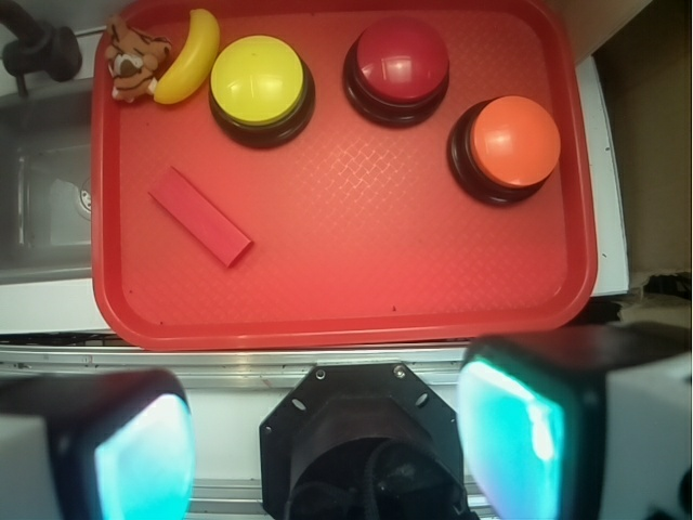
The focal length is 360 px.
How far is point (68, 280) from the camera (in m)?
0.292
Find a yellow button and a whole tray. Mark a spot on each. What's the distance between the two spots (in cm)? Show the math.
Yellow button: pixel (257, 76), depth ≈ 25.7 cm
Whole tray: pixel (347, 315), depth ≈ 29.0 cm
Difference across the image ≈ 19.2 cm
Depth difference = 29.0 - 25.7 = 3.3 cm
Total distance = √(difference across the image² + depth difference²) = √(19.2² + 3.3²) = 19.5 cm
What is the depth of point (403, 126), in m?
0.296
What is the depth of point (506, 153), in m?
0.263
